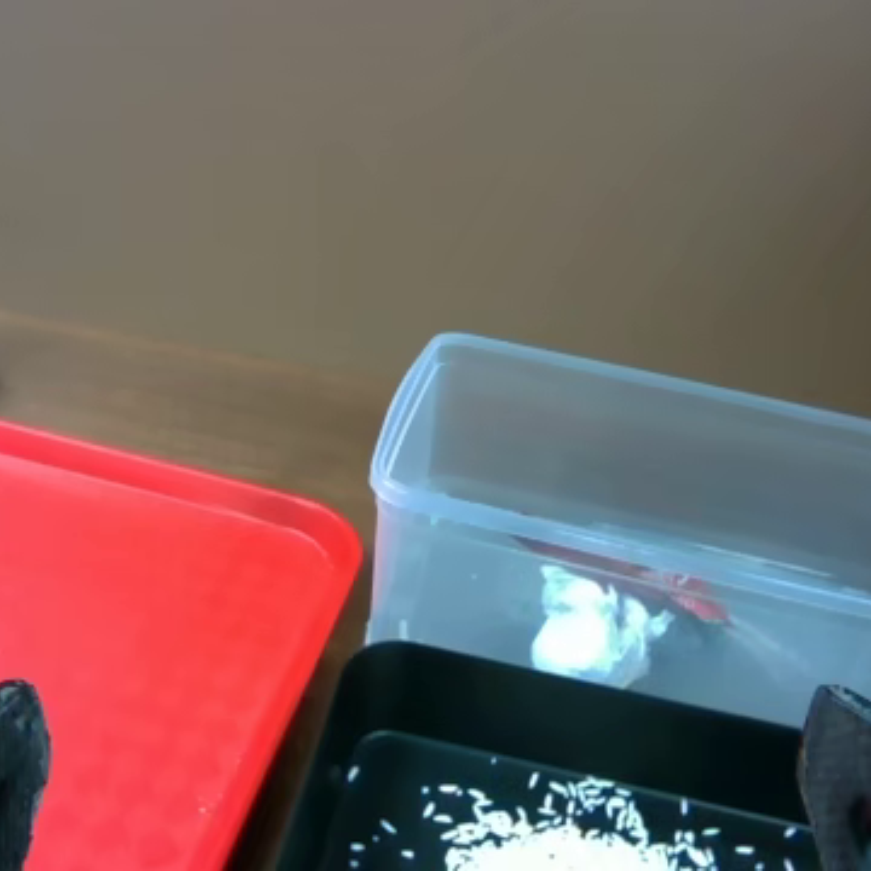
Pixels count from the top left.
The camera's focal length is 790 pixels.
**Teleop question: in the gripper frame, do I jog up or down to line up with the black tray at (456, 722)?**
down

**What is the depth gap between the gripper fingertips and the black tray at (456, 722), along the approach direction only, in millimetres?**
167mm

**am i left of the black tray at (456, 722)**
yes

